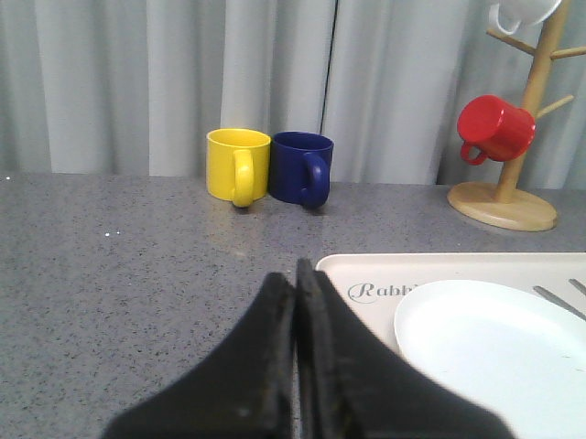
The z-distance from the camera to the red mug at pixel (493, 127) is 0.558 m.
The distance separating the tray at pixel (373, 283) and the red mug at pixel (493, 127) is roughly 0.260 m.
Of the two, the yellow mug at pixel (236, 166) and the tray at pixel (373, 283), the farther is the yellow mug.
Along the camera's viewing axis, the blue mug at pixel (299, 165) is 0.595 m out.
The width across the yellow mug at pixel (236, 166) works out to 0.084 m.
